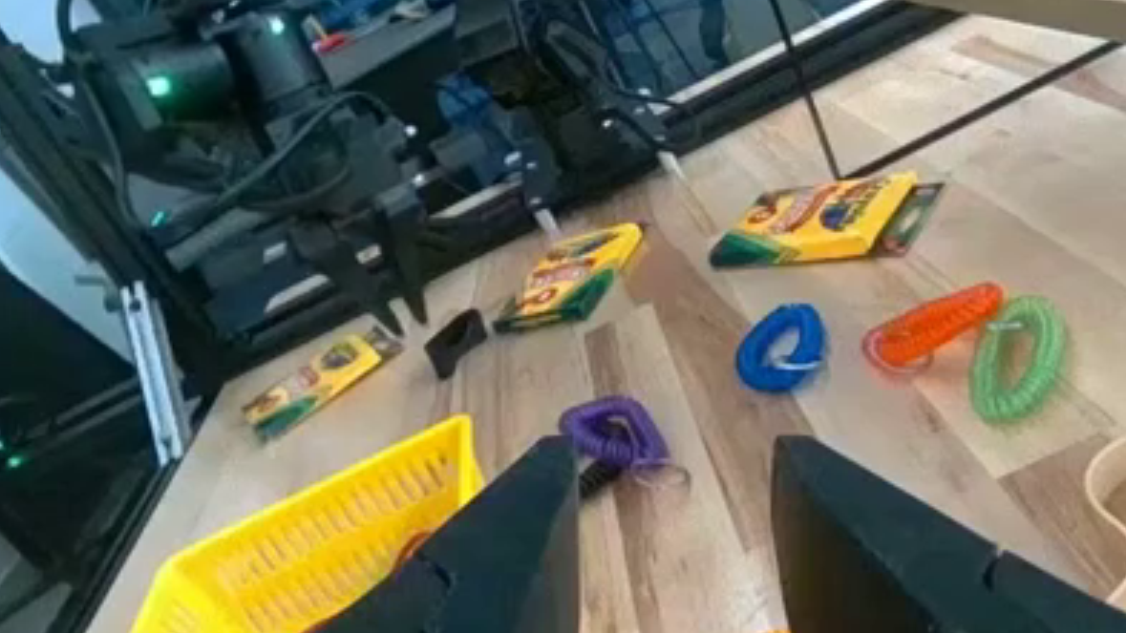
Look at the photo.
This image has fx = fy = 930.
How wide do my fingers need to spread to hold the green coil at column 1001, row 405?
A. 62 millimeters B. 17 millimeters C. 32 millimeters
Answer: C
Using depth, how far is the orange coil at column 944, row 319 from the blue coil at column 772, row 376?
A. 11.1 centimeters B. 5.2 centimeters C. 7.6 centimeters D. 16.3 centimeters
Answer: C
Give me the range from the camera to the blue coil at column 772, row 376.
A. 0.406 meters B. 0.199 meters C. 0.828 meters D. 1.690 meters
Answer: A
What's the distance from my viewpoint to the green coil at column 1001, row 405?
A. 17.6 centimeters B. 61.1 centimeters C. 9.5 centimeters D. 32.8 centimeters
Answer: D
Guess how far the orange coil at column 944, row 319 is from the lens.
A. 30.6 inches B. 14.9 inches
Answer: B
